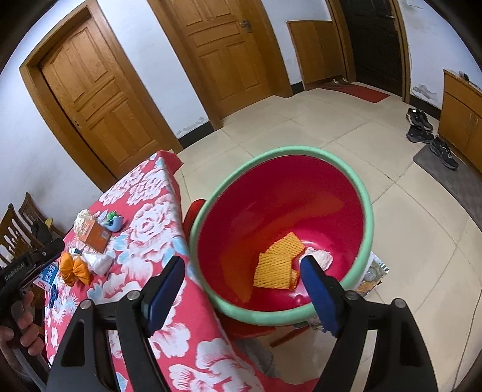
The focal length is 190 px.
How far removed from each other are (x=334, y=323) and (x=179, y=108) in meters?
1.77

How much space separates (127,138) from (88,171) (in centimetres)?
54.4

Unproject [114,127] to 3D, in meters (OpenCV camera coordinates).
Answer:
(-1.306, -0.842, 1.425)

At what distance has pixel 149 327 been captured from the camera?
6.0cm

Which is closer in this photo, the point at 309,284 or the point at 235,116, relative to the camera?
the point at 309,284

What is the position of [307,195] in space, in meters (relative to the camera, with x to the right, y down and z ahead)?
(0.121, -0.026, 0.324)

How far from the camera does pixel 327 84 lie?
1.71 m

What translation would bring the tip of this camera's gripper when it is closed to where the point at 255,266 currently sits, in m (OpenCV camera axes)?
(0.029, 0.091, 0.272)

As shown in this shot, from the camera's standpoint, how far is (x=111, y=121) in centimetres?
137.0

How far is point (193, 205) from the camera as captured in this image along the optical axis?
1.173 feet

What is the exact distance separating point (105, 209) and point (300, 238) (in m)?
0.49

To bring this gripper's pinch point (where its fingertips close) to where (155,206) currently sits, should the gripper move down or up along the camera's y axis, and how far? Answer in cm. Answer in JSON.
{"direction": "up", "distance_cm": 4.2}

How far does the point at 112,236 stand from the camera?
27.6 centimetres

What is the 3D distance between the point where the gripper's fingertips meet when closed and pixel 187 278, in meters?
0.08

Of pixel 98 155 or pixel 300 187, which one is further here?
pixel 98 155

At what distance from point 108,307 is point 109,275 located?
0.721 ft

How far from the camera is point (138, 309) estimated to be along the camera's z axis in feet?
0.21

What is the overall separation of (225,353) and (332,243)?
34.4 cm

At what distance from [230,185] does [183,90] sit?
4.984 feet

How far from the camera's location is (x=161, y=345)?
132 mm

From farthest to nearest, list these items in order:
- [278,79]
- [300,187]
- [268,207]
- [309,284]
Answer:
[278,79] → [268,207] → [300,187] → [309,284]

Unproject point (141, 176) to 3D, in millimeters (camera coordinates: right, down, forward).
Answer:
(-229, -77, 377)

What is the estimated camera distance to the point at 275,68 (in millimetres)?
1517

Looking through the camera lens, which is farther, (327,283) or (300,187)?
(300,187)

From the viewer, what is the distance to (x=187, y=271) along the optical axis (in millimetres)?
178

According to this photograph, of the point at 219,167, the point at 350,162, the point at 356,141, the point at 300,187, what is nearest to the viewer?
the point at 300,187

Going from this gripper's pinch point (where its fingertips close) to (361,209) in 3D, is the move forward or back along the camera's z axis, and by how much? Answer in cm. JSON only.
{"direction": "forward", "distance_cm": 5.1}
